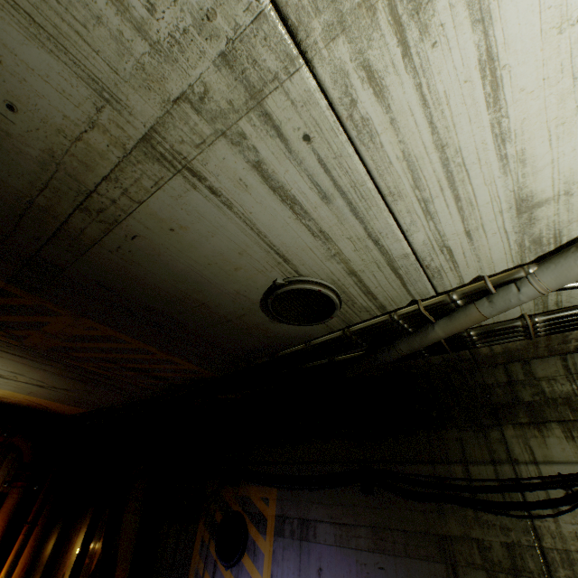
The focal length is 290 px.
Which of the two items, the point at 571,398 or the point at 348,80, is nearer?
the point at 348,80

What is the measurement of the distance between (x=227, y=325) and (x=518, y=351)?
3.80 metres

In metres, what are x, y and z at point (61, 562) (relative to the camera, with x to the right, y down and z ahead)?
(-6.55, 7.87, 8.33)

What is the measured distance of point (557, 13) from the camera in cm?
126

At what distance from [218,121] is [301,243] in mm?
1100

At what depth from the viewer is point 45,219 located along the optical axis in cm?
245

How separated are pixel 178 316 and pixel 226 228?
173 centimetres

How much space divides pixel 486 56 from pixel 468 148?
1.52ft

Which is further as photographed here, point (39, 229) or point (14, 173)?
point (39, 229)

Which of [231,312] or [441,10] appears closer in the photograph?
[441,10]

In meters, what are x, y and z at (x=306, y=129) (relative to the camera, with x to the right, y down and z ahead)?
(0.10, -0.95, 1.72)

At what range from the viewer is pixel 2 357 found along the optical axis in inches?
209

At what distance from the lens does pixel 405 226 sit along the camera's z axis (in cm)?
225

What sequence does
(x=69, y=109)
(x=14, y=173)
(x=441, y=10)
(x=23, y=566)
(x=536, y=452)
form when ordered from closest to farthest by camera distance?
(x=441, y=10)
(x=69, y=109)
(x=14, y=173)
(x=536, y=452)
(x=23, y=566)

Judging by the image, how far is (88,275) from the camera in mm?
3066

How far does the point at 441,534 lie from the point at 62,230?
224 inches

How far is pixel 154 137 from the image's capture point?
1.82 metres

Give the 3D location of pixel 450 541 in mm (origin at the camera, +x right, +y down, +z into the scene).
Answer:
(2103, 3292, 3770)

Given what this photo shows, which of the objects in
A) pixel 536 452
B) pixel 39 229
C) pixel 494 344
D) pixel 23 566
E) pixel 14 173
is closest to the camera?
pixel 14 173

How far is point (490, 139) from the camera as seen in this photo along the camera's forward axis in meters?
1.69

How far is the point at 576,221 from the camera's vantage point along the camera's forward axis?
210cm

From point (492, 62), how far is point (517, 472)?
460cm

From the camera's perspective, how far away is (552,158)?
1.75 meters
